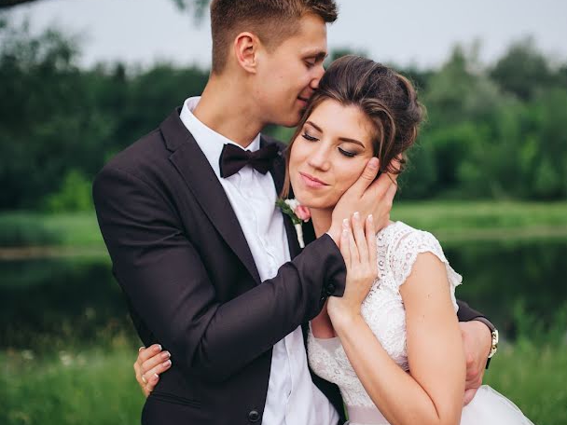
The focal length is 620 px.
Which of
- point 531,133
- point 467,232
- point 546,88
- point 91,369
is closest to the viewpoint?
point 91,369

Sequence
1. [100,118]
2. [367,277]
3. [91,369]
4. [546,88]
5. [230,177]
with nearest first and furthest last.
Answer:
1. [367,277]
2. [230,177]
3. [91,369]
4. [100,118]
5. [546,88]

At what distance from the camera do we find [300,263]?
207 cm

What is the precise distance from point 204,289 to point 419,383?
80cm

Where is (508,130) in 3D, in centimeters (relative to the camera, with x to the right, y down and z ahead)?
(1574, -577, 4233)

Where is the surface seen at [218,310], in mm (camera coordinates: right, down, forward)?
(-210, 320, 2028)

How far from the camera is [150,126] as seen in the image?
152 ft

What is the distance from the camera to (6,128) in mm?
7405

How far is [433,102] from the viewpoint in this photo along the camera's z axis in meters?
49.1

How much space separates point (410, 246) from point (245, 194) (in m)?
0.72

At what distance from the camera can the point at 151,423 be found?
2.32 m

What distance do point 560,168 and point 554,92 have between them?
18.7ft

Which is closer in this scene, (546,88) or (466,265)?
(466,265)

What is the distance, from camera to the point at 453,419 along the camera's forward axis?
2073 mm

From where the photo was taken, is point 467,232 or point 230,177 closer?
point 230,177

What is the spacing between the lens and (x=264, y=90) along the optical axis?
254 centimetres

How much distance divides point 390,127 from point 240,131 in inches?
25.0

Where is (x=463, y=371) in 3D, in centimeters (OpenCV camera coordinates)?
(63, 56, 214)

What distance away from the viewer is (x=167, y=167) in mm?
2290

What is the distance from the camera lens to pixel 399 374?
2.08 metres

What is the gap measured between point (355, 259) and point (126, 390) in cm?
459

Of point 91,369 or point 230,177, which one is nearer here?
point 230,177

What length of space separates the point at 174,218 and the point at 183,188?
0.13 metres
